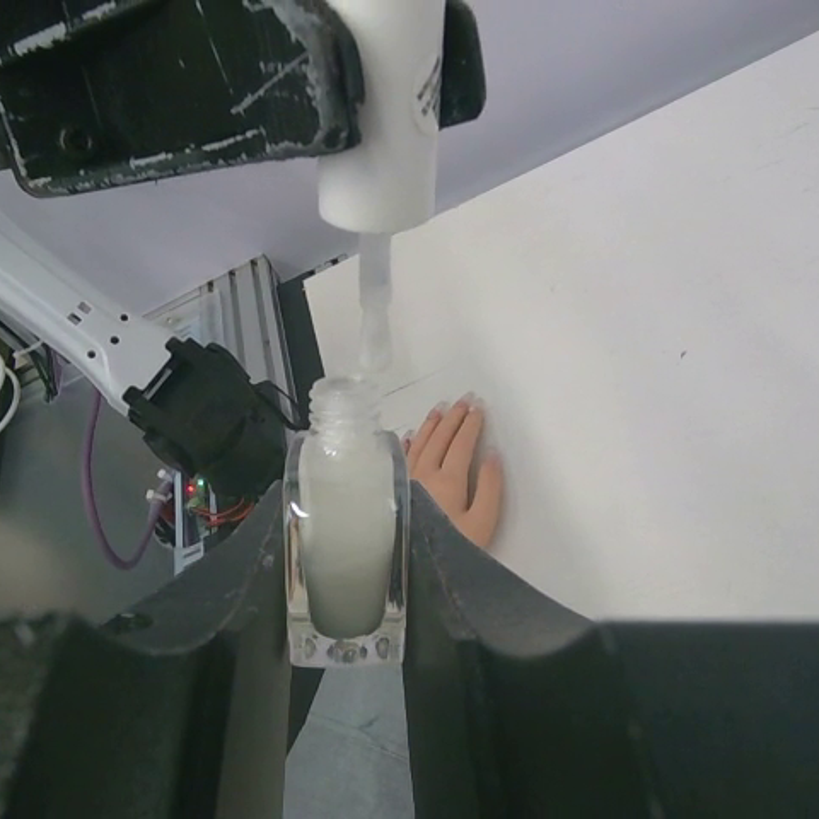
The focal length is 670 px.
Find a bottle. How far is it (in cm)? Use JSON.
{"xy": [347, 482], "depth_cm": 11.0}
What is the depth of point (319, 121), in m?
0.078
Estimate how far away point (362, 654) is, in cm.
11.8
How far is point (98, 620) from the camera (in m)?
0.556
